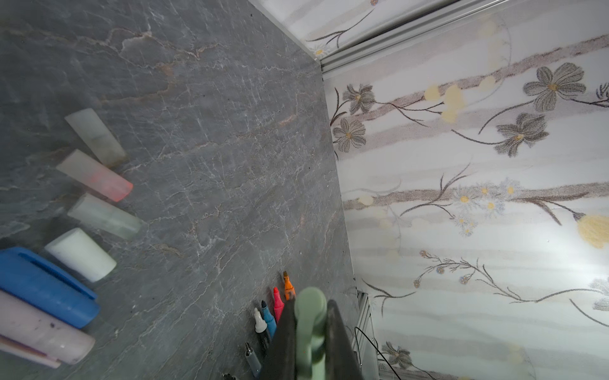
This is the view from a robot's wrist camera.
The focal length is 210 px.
Question: Find the depth of point (160, 342). In mm, please.
Answer: 170

Question: What's farther from the viewpoint: point (372, 130) or the table seen at (214, 131)?
Answer: point (372, 130)

Question: Let me check the distance from point (407, 270) to point (201, 244). In mm, please.
Answer: 657

Question: Distance, the table seen at (214, 131) to point (372, 130)? In mm, please.
Answer: 515

Question: Camera distance of point (149, 40)? In mm, please.
Answer: 188

Question: So which is further, point (407, 270) or point (327, 34)?
Answer: point (407, 270)

Question: I'd like the distance from the camera to point (300, 348). In mm, please.
Answer: 74

Question: Distance of point (201, 244) from the lens? In mm, please.
Answer: 211

